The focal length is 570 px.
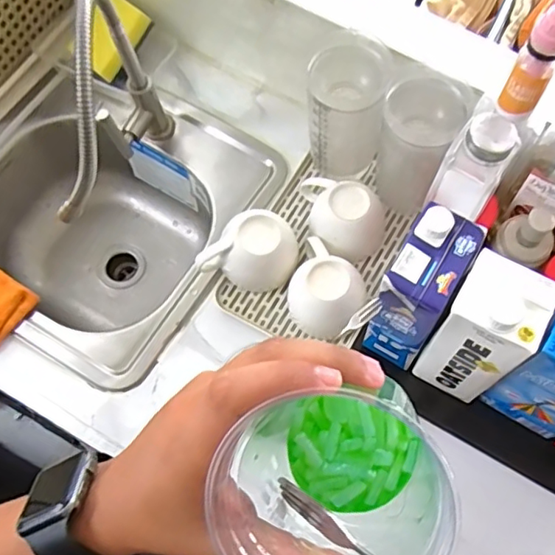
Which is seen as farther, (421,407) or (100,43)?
(100,43)

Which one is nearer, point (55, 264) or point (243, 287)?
point (243, 287)

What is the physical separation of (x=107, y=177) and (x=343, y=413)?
0.672m

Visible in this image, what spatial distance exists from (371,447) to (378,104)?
1.297 ft

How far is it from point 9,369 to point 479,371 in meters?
0.535

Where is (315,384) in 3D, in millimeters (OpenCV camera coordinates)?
(14, 41, 214)

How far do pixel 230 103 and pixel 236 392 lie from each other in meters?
0.654

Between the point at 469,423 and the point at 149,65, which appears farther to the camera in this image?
the point at 149,65

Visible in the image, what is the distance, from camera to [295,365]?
218mm

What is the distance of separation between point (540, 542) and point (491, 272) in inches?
13.06

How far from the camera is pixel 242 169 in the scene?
0.778 meters

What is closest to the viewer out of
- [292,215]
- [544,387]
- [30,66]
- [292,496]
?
[292,496]

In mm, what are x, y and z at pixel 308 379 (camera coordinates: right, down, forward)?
(12, 39, 215)

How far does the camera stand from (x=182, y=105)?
813mm

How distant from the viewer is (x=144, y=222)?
87.5 centimetres

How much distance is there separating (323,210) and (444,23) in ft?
2.327

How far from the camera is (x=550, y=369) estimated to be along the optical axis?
46.5 centimetres

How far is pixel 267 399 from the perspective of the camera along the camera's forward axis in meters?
0.213

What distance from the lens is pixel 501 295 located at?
1.516 feet

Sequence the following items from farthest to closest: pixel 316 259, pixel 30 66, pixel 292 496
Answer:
pixel 30 66
pixel 316 259
pixel 292 496

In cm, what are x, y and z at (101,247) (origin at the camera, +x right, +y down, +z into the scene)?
(-25.7, -4.2, 87.0)

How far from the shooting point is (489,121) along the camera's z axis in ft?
1.620

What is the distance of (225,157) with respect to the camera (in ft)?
2.574
